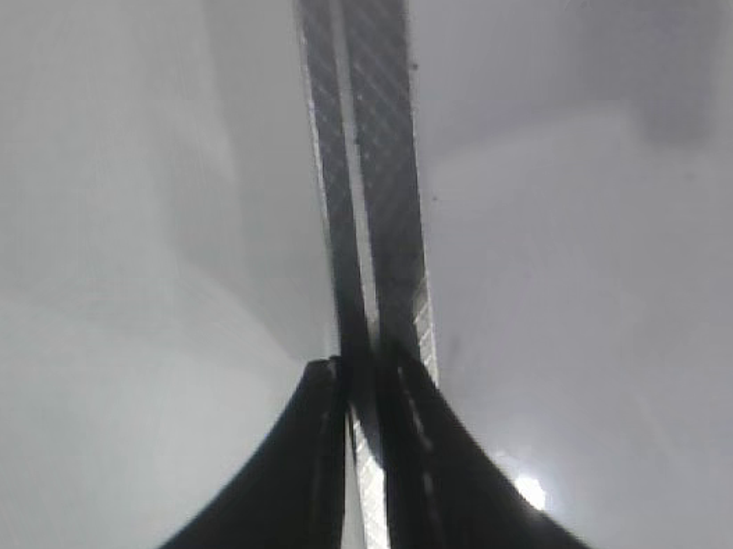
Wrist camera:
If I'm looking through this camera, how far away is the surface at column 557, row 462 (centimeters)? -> 17.2 centimeters
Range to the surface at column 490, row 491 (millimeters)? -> 80 millimeters
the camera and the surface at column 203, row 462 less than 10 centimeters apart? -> Nope
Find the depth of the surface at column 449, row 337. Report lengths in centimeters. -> 15.8 centimeters
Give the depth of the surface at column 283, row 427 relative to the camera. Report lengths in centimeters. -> 9.4 centimeters
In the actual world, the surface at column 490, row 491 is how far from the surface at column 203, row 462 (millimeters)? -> 103 millimeters
